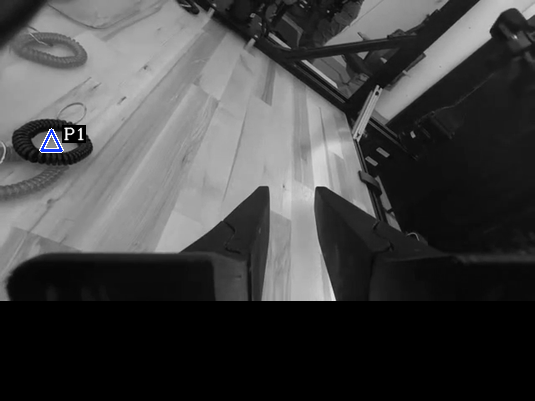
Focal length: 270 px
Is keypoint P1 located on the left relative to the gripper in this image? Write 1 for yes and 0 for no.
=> 1
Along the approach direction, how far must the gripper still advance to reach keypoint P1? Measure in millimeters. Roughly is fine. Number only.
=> 106
